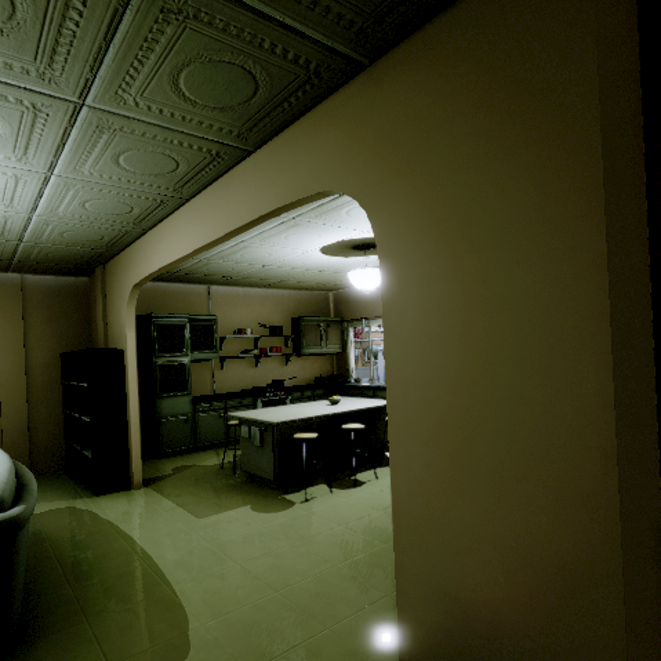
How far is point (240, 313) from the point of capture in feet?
27.0

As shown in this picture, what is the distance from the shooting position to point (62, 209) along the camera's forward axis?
360 cm

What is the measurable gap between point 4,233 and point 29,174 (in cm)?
166

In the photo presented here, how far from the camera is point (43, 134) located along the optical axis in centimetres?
244

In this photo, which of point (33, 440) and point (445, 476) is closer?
point (445, 476)

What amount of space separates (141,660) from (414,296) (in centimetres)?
224

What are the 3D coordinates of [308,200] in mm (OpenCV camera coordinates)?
(-134, -731, 2549)

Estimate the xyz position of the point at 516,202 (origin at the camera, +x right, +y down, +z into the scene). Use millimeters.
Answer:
(634, -436, 1582)

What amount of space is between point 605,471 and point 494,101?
1293 mm

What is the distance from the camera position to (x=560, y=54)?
1.48 metres

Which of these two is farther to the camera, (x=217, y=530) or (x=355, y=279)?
(x=355, y=279)

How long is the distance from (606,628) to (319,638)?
146cm

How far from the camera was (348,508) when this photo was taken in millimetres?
4173

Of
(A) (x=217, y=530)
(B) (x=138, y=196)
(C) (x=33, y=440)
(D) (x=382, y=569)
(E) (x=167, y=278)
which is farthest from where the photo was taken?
(E) (x=167, y=278)

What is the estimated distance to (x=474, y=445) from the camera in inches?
66.7

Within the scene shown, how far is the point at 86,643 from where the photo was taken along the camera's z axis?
2227 millimetres

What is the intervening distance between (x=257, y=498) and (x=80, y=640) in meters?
2.36

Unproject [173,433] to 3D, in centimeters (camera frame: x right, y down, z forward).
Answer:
(-247, 162, 669)

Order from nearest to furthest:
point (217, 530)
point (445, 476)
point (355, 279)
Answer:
point (445, 476)
point (217, 530)
point (355, 279)

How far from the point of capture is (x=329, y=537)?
352 centimetres

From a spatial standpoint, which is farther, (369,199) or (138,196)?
(138,196)

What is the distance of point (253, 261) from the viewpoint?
607cm

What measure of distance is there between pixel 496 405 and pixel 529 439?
0.16 metres
